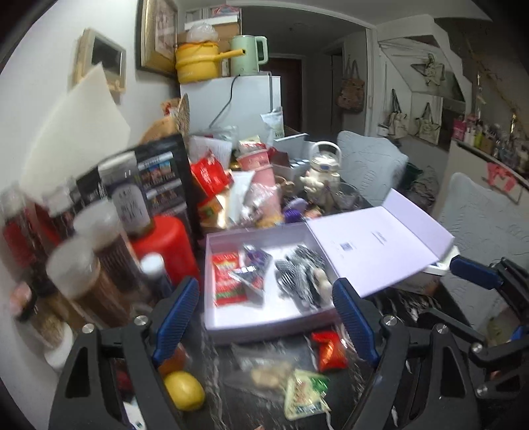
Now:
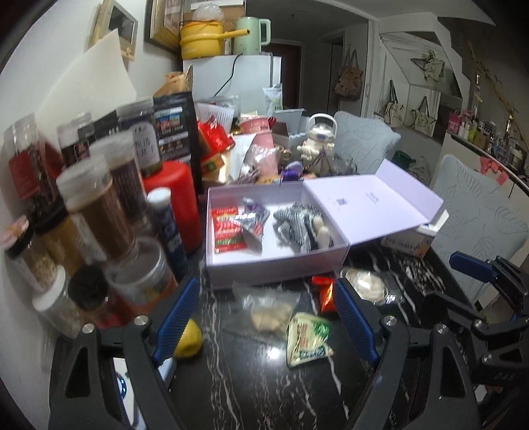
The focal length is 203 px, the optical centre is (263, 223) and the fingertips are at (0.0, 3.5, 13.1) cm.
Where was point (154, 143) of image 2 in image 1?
[142, 205]
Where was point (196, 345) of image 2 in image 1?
[199, 403]
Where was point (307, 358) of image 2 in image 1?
[304, 413]
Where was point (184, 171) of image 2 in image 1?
[177, 230]
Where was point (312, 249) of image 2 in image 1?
[314, 302]
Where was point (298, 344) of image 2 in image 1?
[296, 400]
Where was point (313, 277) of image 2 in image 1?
[314, 334]
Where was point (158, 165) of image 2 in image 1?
[150, 226]
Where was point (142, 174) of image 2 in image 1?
[132, 241]
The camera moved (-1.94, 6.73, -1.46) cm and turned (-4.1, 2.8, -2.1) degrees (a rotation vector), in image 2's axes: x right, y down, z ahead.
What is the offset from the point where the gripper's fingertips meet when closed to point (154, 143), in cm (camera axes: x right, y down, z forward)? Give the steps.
Same point in image 1: (142, 205)
Lens distortion: too large to triangulate
Depth: about 24.7 cm
Right of the camera: about -15.8 cm
Down from the camera: about -11.5 cm
Offset = (right, down, depth) - fingertips = (-15.8, -11.5, 24.7) - (0.0, 3.5, 13.1) = (-15.8, -15.0, 11.6) cm
Would closing now pinch that exact spot? no
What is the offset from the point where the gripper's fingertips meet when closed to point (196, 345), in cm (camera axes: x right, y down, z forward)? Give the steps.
Same point in image 1: (199, 403)
Lens distortion: too large to triangulate
Depth: about 19.8 cm
Right of the camera: about -7.8 cm
Down from the camera: about 14.4 cm
Offset = (right, down, depth) - fingertips = (-7.8, 14.4, 19.8) - (0.0, 3.5, 13.1) = (-7.8, 10.9, 6.7) cm
Would closing now pinch that exact spot? no
